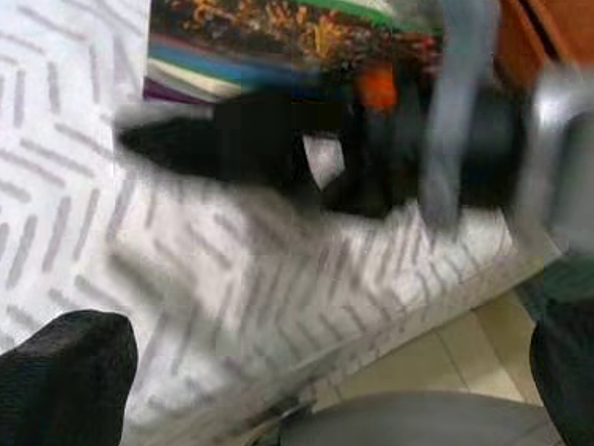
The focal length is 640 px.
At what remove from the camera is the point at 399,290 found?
1.186ft

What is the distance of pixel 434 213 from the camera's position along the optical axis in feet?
0.70

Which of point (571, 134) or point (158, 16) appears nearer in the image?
point (571, 134)

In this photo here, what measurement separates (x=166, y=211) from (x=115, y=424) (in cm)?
22.5

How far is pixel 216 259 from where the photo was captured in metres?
0.32

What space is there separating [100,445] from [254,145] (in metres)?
0.12

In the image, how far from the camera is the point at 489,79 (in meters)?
0.21

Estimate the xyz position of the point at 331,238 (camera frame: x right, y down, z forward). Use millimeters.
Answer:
(19, 9, 350)

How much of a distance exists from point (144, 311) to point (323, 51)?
19.7 centimetres

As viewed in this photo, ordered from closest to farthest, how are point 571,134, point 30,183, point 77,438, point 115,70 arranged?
1. point 77,438
2. point 571,134
3. point 30,183
4. point 115,70

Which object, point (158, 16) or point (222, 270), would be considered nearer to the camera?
point (222, 270)

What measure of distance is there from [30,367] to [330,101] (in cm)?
15.0

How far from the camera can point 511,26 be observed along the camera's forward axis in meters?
0.39

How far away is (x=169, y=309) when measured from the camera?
30.1cm

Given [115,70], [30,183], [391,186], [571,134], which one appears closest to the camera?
[571,134]

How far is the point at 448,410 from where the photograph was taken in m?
0.30

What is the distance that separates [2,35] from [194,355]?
183 mm

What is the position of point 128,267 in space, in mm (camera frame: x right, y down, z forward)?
(-79, 21, 297)

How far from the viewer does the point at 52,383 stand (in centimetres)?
7.2

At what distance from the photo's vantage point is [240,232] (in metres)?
0.33

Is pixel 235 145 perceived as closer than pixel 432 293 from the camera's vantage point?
Yes

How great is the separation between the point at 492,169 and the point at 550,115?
0.02m

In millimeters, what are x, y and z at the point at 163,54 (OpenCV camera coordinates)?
(-72, -90, 350)
